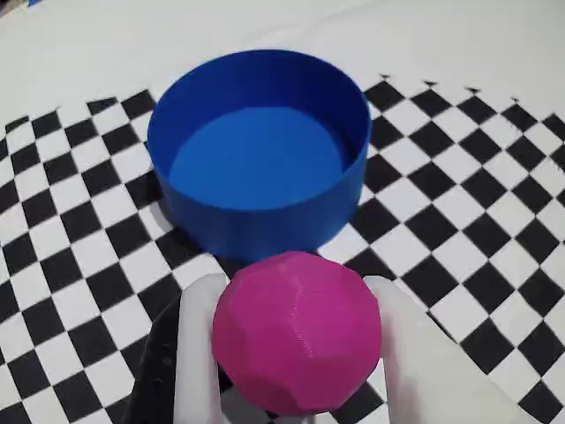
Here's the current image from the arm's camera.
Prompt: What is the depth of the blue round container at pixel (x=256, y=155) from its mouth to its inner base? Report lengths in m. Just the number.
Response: 0.038

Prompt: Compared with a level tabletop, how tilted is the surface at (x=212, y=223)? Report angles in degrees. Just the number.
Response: 89

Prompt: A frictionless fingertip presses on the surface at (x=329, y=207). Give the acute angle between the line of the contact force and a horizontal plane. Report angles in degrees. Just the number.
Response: 1

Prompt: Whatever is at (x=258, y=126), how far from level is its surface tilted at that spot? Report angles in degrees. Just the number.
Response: 1

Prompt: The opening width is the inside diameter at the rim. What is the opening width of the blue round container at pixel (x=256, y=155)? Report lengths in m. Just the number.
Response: 0.098

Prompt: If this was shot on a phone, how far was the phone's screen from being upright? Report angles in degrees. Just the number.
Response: 56

